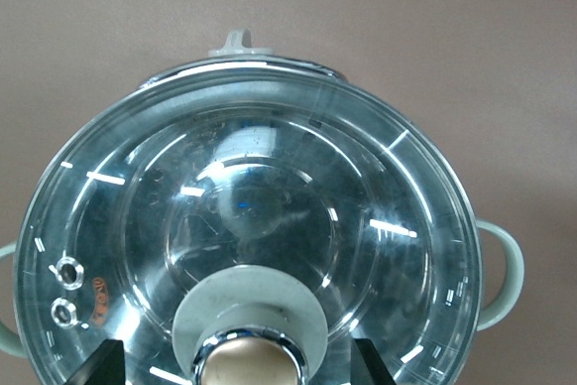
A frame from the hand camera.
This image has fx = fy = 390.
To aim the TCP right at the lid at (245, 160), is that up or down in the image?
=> up
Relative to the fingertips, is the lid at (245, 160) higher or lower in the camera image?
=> higher
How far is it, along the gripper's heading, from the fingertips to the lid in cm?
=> 3.0
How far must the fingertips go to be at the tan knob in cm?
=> 2.7
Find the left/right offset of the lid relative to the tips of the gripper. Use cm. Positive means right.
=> 0.2
